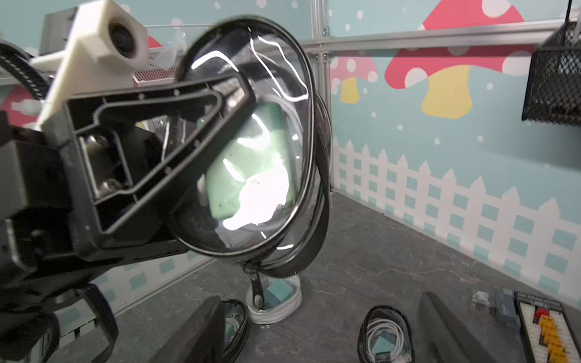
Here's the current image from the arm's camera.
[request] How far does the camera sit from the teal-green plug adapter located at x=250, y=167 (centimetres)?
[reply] 12.5
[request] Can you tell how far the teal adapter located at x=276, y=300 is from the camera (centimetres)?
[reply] 50.3
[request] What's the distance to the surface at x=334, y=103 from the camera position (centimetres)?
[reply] 81.2
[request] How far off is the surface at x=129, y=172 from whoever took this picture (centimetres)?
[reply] 12.6
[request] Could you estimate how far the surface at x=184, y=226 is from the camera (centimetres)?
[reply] 13.1
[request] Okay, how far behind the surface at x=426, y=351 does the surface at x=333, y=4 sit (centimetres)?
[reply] 62.0
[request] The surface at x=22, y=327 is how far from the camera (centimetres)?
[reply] 16.3
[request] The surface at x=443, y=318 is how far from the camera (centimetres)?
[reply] 7.6
